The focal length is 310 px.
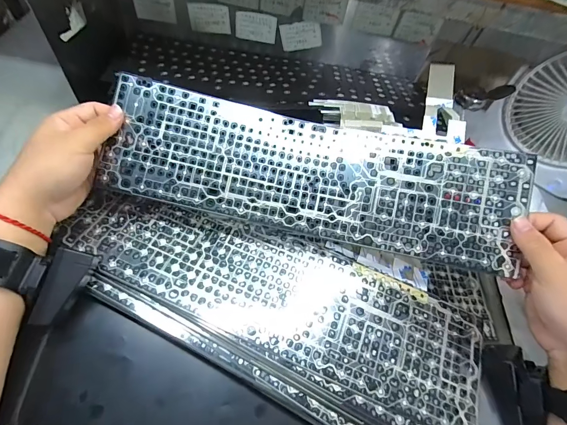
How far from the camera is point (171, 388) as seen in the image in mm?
287

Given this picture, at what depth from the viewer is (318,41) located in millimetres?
487

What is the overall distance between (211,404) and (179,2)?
521 mm

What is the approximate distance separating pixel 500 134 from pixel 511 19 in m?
0.255

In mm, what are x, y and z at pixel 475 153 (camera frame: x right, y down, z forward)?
(192, -59, 314)

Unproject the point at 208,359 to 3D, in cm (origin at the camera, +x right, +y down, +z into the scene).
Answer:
(-7.0, 13.7, 29.3)

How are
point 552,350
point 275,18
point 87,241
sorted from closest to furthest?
point 552,350, point 87,241, point 275,18

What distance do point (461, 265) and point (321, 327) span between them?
150 millimetres

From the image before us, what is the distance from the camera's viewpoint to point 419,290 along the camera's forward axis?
0.343 m

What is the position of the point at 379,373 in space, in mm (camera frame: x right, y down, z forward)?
(92, 154, 299)

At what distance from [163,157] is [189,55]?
23.7cm

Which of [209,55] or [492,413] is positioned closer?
[492,413]

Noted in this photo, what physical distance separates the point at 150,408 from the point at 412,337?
0.258 metres

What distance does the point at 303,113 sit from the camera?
1.350 ft

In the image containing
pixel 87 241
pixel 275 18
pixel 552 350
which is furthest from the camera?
pixel 275 18

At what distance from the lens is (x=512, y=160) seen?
1.003 feet

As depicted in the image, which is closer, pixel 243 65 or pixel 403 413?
pixel 403 413

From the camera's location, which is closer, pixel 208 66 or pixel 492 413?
pixel 492 413

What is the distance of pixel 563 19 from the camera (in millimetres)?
288

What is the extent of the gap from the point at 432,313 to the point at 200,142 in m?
0.307

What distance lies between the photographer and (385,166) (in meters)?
0.329

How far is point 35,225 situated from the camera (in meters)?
0.288

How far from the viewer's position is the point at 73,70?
0.386 m
